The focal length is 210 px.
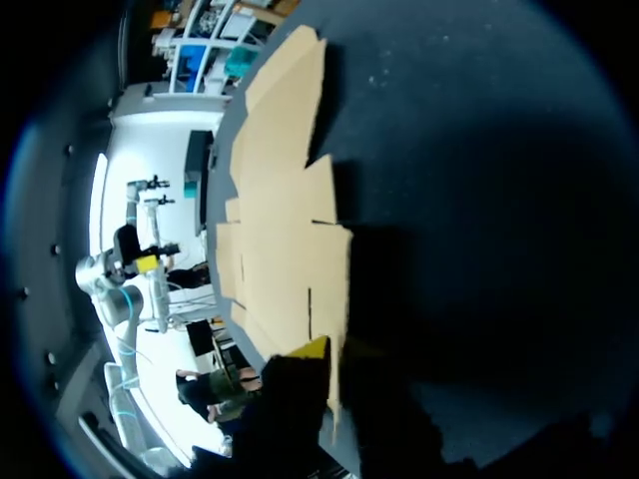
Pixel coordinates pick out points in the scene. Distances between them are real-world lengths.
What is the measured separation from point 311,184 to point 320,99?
0.07 meters

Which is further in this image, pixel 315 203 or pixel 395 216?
pixel 315 203

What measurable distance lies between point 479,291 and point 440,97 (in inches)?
3.30

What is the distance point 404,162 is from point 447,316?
7.0 centimetres

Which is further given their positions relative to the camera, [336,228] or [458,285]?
[336,228]

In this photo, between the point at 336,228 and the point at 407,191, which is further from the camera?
the point at 336,228

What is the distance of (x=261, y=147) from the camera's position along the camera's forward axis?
0.678 feet

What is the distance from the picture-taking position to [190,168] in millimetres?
1048

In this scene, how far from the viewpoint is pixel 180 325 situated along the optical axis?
1.38m

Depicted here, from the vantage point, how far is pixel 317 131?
0.13 metres

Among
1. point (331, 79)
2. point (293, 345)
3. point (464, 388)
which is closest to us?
point (464, 388)

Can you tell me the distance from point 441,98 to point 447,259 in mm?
72

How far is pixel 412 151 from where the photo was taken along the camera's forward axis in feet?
0.26

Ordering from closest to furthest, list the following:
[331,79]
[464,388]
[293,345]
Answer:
[464,388] → [331,79] → [293,345]

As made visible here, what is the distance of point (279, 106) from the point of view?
167mm

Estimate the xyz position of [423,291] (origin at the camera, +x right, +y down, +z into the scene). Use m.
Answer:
(0.039, 0.015, 0.084)

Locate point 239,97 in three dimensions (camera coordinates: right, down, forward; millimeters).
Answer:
(-222, -372, 346)

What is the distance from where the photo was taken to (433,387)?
0.259 ft

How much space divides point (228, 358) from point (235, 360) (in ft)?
0.31

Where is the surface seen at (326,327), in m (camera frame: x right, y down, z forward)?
(-0.005, 0.046, 0.129)

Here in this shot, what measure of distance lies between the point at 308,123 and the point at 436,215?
0.12 meters

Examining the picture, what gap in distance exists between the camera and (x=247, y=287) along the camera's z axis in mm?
284

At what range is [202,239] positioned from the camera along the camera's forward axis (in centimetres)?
255.2
